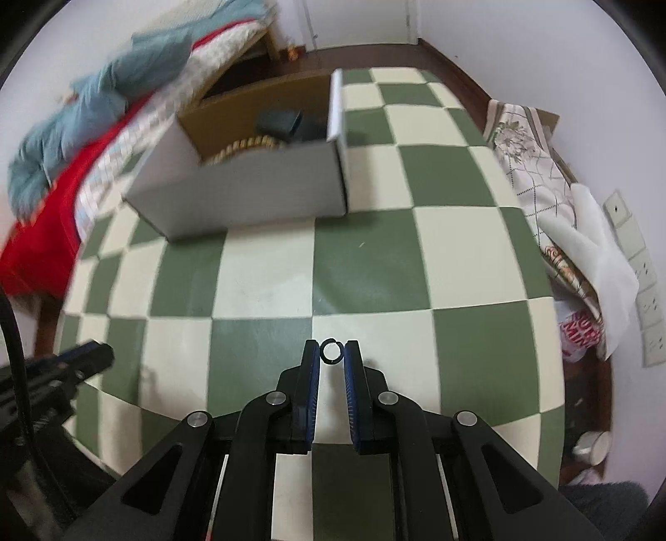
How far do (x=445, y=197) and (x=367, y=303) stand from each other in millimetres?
108

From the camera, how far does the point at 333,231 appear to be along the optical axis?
0.18 meters

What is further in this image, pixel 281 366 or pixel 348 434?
pixel 281 366

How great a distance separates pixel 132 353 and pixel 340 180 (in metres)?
0.23

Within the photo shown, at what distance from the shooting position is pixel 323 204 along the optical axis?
0.579 ft

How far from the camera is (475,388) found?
12.9 centimetres

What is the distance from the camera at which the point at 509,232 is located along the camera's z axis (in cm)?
16.3

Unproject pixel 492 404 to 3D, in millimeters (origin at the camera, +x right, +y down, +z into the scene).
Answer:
(99, 75, 122)

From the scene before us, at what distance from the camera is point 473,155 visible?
198mm

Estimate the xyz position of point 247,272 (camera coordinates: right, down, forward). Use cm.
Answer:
(-6.2, -0.8, 18.3)

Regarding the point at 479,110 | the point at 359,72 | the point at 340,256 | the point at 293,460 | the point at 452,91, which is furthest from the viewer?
the point at 452,91

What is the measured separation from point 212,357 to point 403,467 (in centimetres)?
15.2

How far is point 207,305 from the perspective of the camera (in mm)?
178

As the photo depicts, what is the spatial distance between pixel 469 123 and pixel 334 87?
0.562 ft

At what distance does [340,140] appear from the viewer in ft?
0.44

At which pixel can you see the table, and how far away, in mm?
[416, 258], 167 mm

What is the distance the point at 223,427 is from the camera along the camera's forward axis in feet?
0.22

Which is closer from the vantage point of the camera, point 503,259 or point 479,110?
point 503,259
